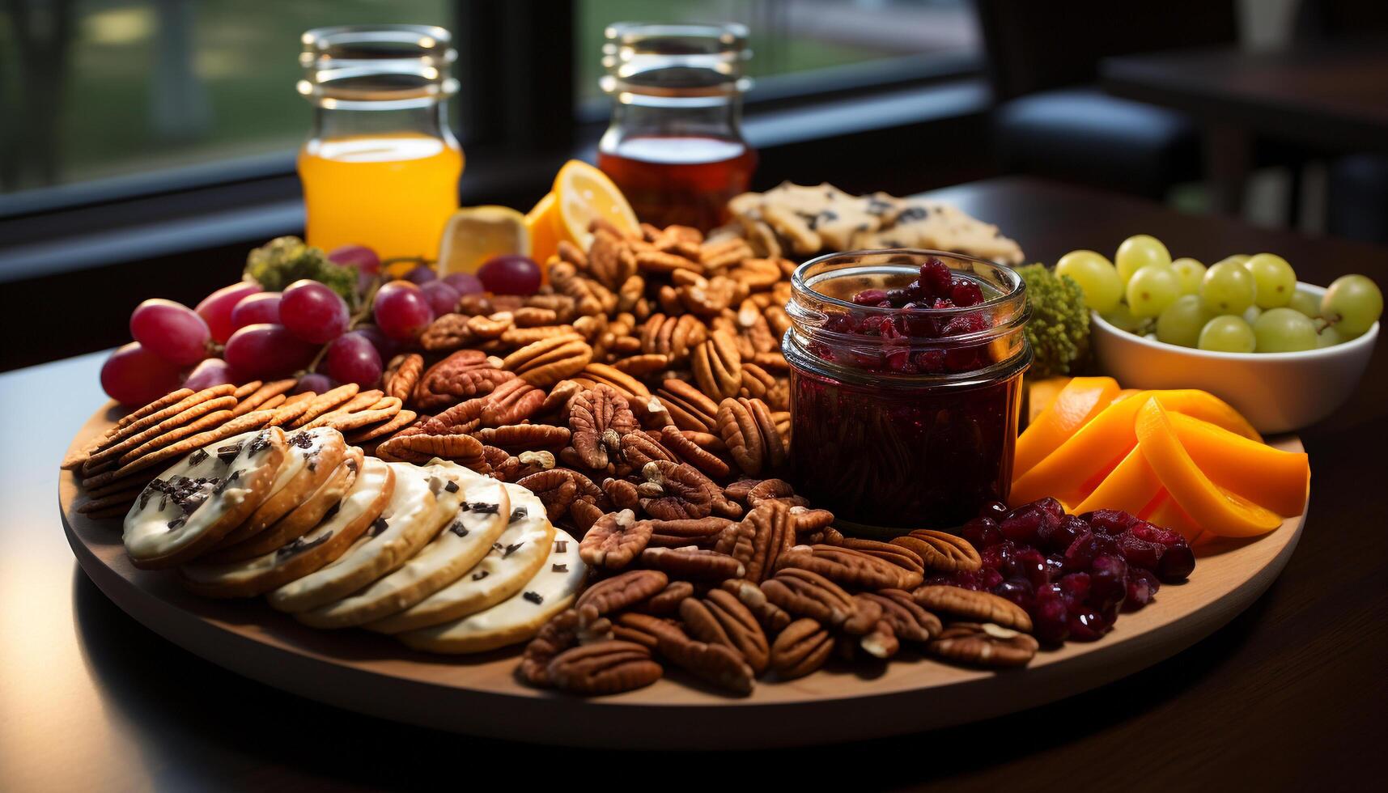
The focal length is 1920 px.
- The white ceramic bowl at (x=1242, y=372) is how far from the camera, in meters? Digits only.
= 0.726
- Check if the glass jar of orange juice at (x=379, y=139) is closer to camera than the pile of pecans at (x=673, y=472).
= No
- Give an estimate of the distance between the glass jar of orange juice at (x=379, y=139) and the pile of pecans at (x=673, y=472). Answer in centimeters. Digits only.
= 28.4
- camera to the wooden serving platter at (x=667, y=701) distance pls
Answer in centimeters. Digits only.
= 56.2
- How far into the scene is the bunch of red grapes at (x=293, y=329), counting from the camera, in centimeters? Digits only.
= 74.5
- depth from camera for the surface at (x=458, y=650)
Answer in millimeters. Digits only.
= 580
